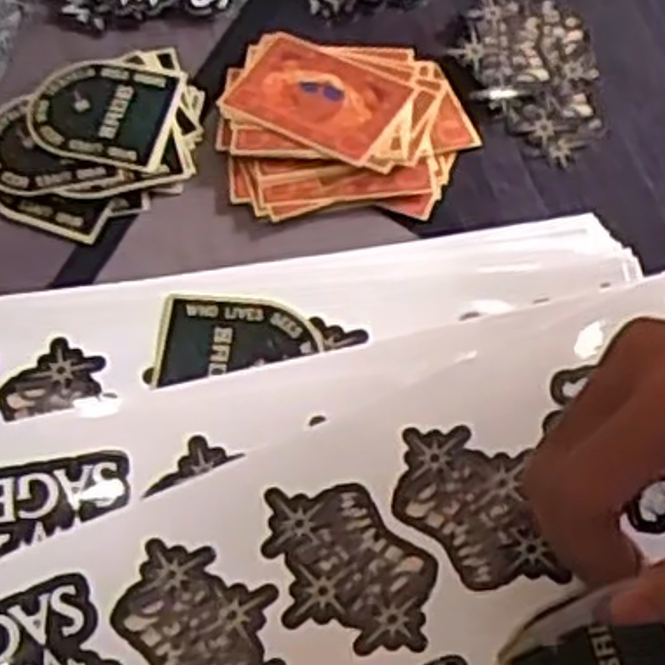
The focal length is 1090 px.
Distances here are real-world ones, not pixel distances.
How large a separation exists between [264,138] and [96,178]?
79mm

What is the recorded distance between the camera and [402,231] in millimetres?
485

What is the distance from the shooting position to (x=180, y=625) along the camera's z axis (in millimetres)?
378

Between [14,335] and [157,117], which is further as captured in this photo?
[157,117]

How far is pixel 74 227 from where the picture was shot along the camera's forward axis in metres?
0.499

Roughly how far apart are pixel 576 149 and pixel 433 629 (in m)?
0.239

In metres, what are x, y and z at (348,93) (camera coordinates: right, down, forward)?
(0.007, -0.111, 0.515)

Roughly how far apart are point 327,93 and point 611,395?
25.6 centimetres

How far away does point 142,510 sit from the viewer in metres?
0.402

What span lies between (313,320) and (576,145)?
157 millimetres

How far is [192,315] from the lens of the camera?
44.8 cm

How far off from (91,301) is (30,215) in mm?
70

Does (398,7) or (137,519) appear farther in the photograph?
(398,7)

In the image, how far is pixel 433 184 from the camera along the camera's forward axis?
0.498 m

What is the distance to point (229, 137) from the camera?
50.9cm

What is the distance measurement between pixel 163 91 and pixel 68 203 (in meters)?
0.074

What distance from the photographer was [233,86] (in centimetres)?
52.3

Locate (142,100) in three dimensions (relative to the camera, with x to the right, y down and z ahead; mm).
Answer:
(-91, -110, 527)

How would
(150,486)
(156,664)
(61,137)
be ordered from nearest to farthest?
(156,664)
(150,486)
(61,137)

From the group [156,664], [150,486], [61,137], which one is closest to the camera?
[156,664]

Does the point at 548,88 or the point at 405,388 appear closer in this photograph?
the point at 405,388

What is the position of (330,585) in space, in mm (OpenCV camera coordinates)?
(-1, 92, 389)

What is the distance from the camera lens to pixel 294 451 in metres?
0.413
